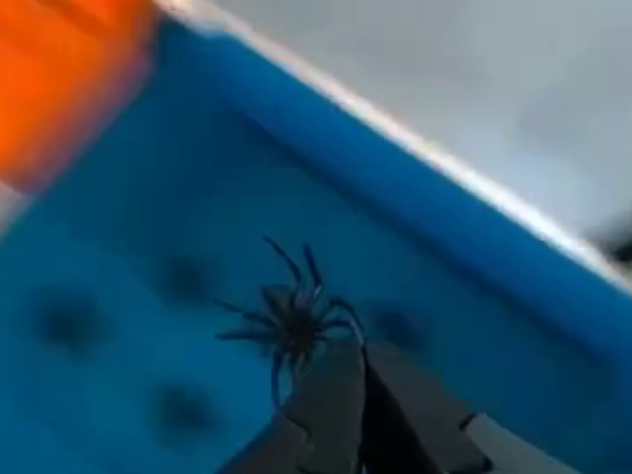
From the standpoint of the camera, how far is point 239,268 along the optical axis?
281 mm

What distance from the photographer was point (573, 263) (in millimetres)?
229

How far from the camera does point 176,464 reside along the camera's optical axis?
251mm

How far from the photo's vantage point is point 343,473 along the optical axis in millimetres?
58

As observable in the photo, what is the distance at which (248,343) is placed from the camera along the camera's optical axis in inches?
10.64

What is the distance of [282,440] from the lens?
65 millimetres

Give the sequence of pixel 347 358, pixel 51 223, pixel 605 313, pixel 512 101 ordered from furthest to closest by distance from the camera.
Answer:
pixel 512 101
pixel 51 223
pixel 605 313
pixel 347 358

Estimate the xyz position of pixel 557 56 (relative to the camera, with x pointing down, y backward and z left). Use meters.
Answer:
(-0.383, -1.257, -0.514)

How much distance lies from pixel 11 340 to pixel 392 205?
0.599ft

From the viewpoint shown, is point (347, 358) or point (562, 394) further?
point (562, 394)

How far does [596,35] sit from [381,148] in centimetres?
126.3

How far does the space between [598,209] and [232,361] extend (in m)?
1.08

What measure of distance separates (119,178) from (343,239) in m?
0.12

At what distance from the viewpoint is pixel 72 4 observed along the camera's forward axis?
30.2cm

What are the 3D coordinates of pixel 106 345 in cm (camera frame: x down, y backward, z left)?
(5.0, -26.4, 9.6)

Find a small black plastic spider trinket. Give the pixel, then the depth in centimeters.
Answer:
[295,320], 27.6 centimeters

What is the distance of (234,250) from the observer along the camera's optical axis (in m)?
0.28

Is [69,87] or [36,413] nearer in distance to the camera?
[36,413]
